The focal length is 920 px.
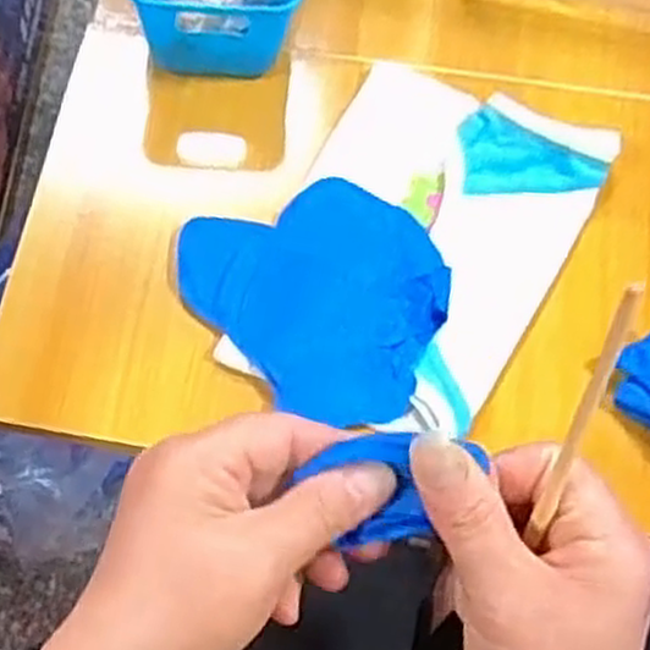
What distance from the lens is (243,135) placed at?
0.654 metres

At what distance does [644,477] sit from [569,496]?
21.3 cm

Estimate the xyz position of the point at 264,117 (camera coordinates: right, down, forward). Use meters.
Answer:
(-0.044, -0.137, 0.655)

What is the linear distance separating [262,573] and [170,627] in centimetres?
3.6

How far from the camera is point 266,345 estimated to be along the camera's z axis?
1.711 feet

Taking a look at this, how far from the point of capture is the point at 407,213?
1.881 feet

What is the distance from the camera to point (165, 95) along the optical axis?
24.53 inches

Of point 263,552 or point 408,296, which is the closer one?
point 263,552

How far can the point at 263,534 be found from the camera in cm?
30.5

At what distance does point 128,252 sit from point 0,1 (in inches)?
23.74

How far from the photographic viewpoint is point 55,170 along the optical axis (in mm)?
571

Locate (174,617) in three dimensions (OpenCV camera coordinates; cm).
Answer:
(-5.0, 9.8, 29.5)

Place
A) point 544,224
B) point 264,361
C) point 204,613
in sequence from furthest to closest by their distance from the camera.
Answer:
1. point 544,224
2. point 264,361
3. point 204,613

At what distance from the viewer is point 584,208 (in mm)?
592

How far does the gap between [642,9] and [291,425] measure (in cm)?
47.3

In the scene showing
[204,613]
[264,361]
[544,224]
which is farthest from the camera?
[544,224]

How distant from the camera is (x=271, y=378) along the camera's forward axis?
512mm

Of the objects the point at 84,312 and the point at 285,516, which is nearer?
the point at 285,516

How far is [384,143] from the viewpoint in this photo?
59.7cm

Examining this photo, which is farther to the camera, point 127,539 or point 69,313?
point 69,313

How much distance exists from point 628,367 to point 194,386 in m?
0.236

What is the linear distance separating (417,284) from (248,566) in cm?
27.3

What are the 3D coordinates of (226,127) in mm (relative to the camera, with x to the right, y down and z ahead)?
(-69, -130, 647)
